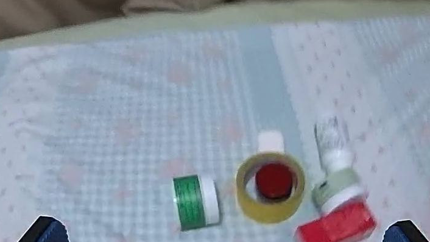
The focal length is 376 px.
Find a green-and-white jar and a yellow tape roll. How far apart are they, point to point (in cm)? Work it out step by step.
Green-and-white jar: at (195, 201), depth: about 46.1 cm
Yellow tape roll: at (269, 214), depth: about 49.2 cm
Offset in the image plane: about 10.0 cm
Depth offset = 49.2 - 46.1 = 3.1 cm
Straight-line distance = sqrt(offset in the image plane^2 + depth offset^2) = sqrt(10.0^2 + 3.1^2) = 10.5 cm
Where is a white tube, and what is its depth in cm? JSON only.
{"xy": [337, 157], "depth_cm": 52.6}
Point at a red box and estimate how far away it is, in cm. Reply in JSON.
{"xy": [337, 232], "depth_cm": 44.7}
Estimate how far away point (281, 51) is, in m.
0.738
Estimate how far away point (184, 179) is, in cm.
47.7
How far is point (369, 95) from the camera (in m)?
0.650
